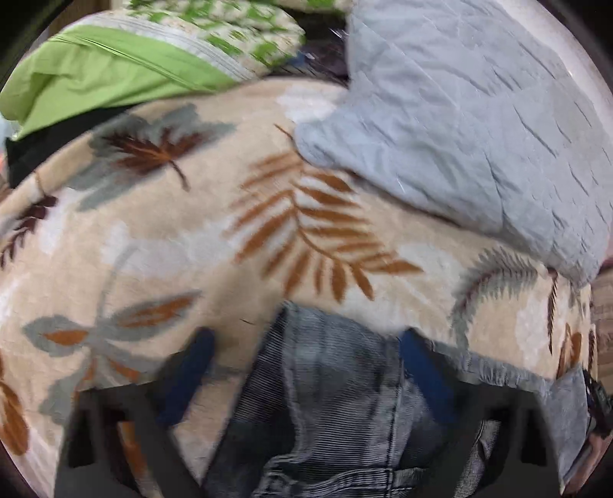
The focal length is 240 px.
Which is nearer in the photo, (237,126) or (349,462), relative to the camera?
(349,462)

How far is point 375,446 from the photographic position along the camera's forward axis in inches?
3.44

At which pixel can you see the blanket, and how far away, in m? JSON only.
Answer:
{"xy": [192, 230], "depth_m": 0.142}

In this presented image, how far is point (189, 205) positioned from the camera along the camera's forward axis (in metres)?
0.15

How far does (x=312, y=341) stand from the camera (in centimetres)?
10.4

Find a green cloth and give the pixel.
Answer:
[96,73]

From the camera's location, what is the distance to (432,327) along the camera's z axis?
15.2 cm

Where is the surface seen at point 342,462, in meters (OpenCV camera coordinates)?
(0.017, 0.093, 0.080)

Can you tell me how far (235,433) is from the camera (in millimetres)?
95

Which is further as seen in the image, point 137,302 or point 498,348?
point 498,348

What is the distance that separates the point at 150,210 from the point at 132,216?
1.5 cm

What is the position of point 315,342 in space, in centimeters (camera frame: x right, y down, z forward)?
(0.4, 3.6, 10.4)

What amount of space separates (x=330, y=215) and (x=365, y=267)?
0.151 feet

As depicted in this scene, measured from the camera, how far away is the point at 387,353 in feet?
0.37

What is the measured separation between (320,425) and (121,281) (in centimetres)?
14.2

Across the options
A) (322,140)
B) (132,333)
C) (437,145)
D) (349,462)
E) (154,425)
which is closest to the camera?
(154,425)

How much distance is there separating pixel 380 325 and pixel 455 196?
126 millimetres

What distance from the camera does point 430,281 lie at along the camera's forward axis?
169 mm

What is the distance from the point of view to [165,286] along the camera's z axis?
0.12 meters
